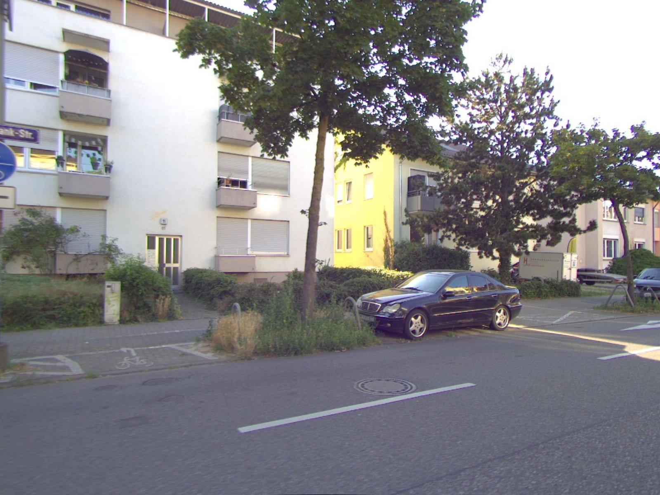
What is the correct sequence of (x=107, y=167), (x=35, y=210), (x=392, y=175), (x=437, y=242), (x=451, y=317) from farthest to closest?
(x=437, y=242), (x=392, y=175), (x=107, y=167), (x=35, y=210), (x=451, y=317)

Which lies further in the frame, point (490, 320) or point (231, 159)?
point (231, 159)

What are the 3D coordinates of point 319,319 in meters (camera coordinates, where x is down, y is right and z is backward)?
(1.36, -0.21, -7.98)

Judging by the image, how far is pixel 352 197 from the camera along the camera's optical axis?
87.4 feet

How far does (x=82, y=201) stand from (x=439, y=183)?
53.1ft

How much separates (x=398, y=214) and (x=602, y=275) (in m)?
14.6

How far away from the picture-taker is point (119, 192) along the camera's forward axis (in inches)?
635

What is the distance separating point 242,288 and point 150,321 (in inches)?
107

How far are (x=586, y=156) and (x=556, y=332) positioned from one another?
920cm

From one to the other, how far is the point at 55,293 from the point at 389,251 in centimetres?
1717

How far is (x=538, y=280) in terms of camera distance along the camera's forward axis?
18084 mm

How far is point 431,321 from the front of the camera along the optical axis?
8793 mm

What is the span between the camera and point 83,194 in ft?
50.8

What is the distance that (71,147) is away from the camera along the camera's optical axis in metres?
19.1

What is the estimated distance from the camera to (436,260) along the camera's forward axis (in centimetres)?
2089

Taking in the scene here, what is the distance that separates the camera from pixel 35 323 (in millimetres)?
8704

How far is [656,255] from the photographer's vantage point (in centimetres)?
4043

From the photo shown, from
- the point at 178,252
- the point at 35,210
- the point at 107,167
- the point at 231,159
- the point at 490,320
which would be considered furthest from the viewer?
the point at 231,159

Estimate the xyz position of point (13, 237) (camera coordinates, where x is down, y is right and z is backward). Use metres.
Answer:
(-0.32, -10.82, -13.82)

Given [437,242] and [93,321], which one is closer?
[93,321]

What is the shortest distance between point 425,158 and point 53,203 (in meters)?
13.7

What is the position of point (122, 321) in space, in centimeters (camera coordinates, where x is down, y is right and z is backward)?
(165, -478, -932)

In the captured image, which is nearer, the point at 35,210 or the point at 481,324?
the point at 481,324
